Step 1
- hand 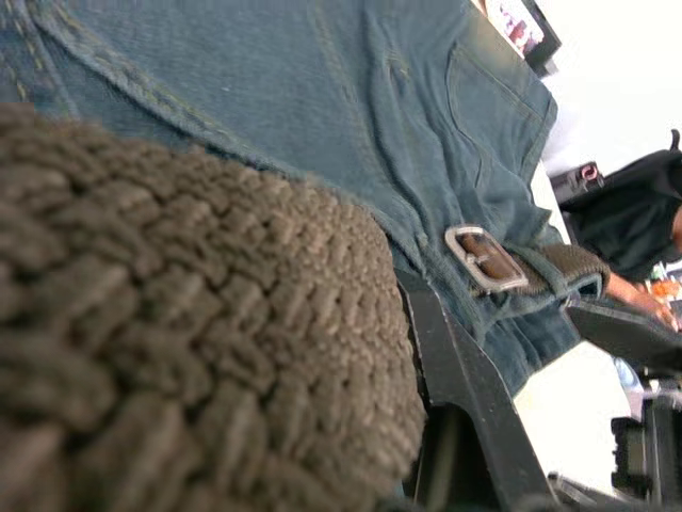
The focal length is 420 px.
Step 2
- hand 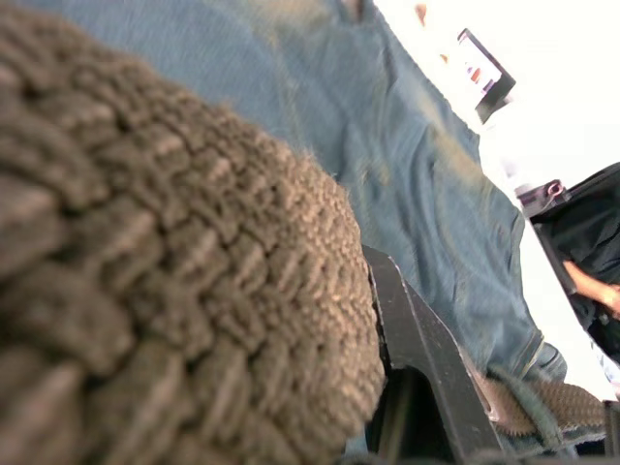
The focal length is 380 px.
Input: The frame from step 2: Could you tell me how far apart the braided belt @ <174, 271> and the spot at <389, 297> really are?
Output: Approximately 42 millimetres.
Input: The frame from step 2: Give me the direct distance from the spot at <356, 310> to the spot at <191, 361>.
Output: roughly 30 millimetres
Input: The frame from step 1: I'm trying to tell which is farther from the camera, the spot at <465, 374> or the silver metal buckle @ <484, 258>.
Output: The silver metal buckle @ <484, 258>, by depth.
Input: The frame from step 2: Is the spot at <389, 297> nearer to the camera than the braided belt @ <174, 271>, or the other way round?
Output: It looks like the braided belt @ <174, 271> is nearer.
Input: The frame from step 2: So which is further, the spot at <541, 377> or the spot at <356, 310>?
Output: The spot at <541, 377> is further away.
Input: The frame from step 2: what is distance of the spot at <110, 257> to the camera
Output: Depth: 40 millimetres.
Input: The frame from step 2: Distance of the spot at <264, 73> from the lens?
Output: 220 millimetres from the camera.
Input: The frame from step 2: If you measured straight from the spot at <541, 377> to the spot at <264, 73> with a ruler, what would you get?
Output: The distance is about 320 millimetres.
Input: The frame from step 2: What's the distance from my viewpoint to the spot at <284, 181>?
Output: It's 61 millimetres away.
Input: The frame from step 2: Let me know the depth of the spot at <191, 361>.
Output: Maybe 42 millimetres.
